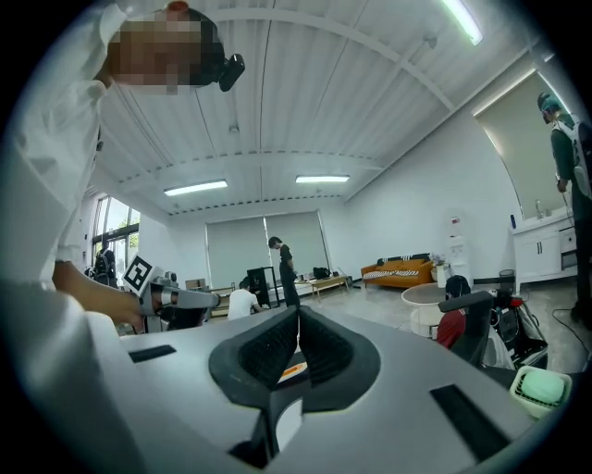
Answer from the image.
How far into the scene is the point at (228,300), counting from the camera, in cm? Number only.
333.4

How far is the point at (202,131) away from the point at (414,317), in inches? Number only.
136.5

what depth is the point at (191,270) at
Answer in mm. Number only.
3312

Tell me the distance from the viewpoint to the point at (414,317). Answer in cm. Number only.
112.9

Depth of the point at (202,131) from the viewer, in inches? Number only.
55.1

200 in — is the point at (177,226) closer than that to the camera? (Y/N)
Y

